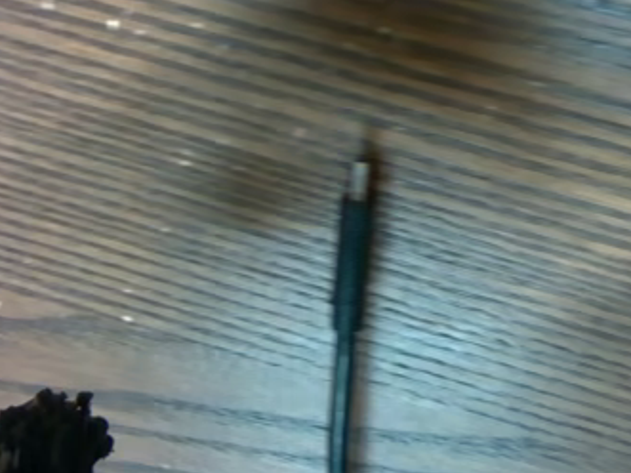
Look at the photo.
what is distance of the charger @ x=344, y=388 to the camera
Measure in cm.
14.1 centimeters or so.

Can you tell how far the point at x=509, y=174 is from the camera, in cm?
Looks like 11.5 centimeters.

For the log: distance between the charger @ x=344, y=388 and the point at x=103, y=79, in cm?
Roughly 8.3 centimeters.

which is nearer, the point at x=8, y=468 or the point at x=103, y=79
Should be the point at x=8, y=468.

